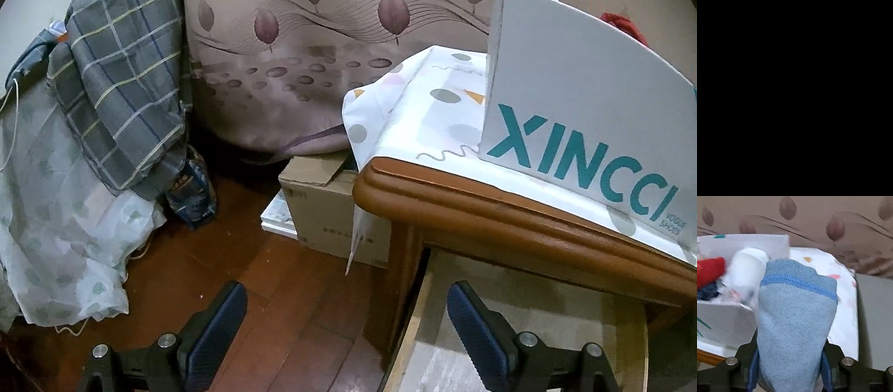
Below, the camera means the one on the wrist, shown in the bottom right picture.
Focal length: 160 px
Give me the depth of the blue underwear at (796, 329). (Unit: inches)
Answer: 3.5 in
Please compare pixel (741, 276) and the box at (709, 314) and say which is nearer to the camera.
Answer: the box at (709, 314)
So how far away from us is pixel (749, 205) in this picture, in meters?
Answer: 0.428 m
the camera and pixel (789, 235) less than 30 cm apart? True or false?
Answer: false
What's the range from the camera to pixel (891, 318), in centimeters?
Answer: 34.3 cm
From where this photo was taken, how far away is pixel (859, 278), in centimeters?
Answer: 46.3 cm
